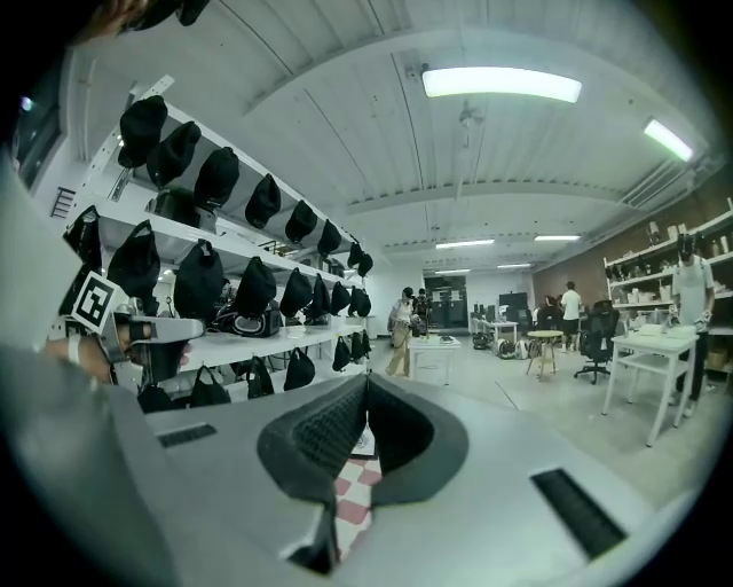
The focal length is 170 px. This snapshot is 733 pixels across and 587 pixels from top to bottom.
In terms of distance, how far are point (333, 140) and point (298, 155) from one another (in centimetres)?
45.5

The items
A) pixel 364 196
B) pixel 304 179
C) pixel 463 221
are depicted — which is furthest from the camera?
pixel 463 221

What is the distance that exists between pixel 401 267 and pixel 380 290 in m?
0.89

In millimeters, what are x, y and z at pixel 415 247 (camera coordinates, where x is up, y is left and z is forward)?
(1100, -1227, 4134)

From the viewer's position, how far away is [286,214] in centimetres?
106.8

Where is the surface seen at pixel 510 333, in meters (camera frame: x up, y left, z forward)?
(-1.012, -3.481, 3.384)

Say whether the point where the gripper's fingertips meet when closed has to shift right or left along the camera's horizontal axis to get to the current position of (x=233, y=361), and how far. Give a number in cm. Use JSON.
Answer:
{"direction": "left", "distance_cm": 48.5}

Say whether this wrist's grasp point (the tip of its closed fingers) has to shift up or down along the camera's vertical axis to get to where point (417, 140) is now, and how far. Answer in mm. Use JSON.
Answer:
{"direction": "up", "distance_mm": 1616}

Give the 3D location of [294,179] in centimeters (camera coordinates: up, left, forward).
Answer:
(148.7, 94.5, 196.4)

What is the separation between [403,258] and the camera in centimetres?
472.6

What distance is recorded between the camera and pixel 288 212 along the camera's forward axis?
1.04m

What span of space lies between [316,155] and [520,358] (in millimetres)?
4921

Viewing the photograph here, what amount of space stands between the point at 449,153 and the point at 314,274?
1.98 metres

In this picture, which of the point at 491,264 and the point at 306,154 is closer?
the point at 306,154

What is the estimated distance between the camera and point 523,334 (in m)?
3.33

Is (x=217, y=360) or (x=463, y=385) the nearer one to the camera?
(x=217, y=360)

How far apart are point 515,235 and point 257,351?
497.6 cm

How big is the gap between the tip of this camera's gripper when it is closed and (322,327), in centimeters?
157.7

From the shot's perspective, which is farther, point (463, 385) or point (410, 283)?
point (410, 283)

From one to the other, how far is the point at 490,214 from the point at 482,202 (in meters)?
0.50

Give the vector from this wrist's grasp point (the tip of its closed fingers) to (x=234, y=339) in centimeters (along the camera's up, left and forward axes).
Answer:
(-18.5, 63.4, 59.7)

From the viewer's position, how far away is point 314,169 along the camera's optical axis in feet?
5.98

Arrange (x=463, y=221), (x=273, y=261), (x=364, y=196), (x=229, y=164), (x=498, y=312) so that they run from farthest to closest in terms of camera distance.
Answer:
(x=498, y=312)
(x=463, y=221)
(x=364, y=196)
(x=273, y=261)
(x=229, y=164)

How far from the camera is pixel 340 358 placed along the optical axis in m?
1.19

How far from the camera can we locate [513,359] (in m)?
2.81

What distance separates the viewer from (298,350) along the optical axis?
846 mm

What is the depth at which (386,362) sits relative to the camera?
11.212ft
